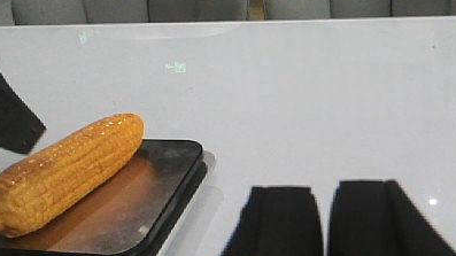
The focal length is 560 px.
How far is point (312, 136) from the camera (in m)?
0.555
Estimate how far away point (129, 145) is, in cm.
44.3
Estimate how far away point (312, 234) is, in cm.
10.2
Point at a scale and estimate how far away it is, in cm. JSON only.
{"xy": [130, 211], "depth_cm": 39.4}
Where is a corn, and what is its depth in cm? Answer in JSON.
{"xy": [61, 171], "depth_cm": 39.2}
